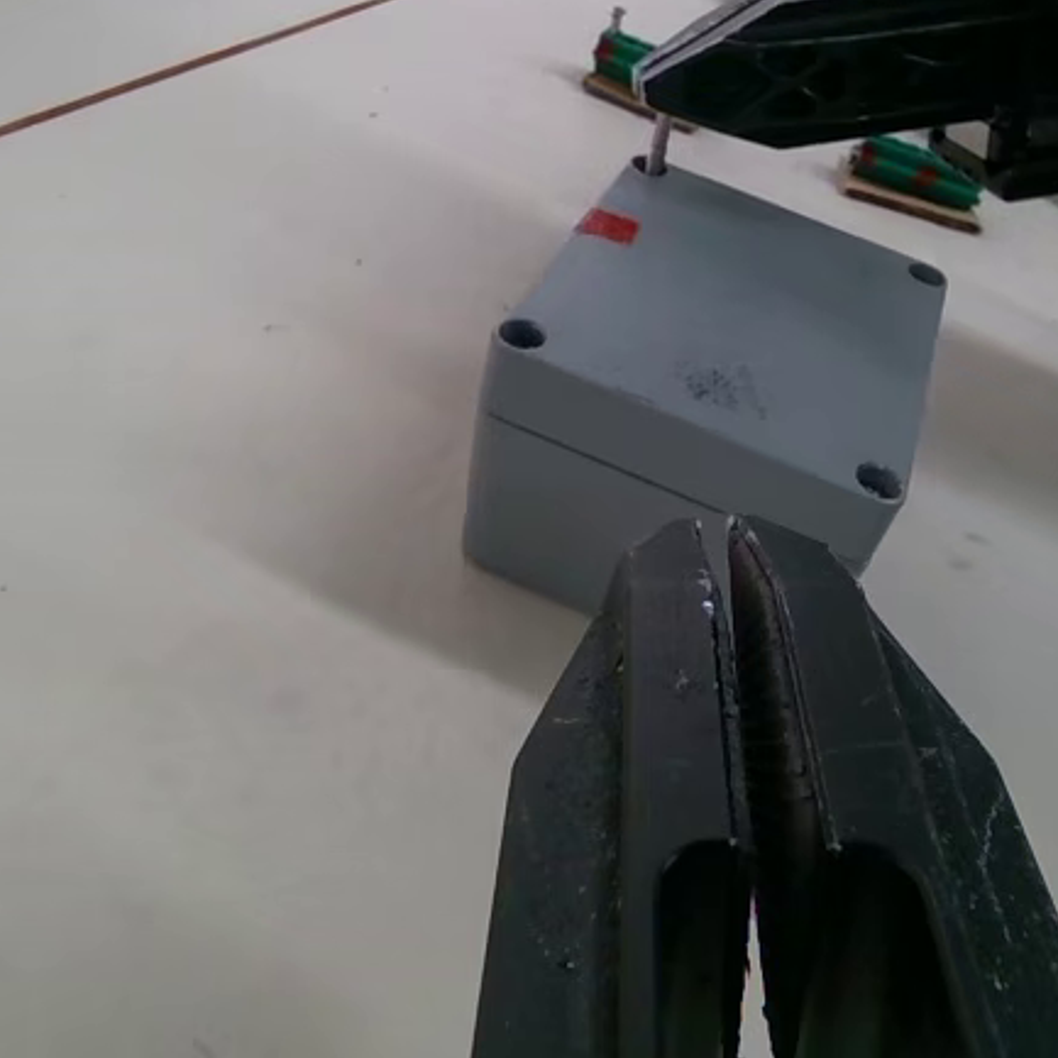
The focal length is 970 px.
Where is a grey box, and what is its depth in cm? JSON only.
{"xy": [717, 357], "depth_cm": 16.5}
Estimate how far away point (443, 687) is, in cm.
17.0
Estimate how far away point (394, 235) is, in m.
0.251
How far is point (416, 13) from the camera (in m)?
0.341
